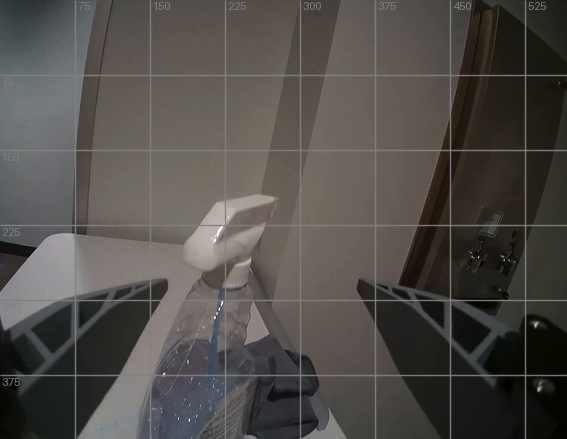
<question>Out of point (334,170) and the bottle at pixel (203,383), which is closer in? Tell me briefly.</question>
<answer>Looks like the bottle at pixel (203,383).</answer>
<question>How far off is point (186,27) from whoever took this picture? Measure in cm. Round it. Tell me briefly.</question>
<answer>It's 61 centimetres away.</answer>
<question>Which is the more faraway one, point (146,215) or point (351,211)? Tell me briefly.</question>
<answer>Point (146,215) is more distant.</answer>
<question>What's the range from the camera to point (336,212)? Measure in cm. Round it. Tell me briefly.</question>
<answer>Maybe 56 centimetres.</answer>
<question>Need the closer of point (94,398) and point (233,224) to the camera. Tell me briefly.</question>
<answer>It looks like point (94,398) is nearer.</answer>
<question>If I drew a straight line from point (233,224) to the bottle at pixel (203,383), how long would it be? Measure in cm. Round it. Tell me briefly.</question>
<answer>Estimated: 11 centimetres.</answer>
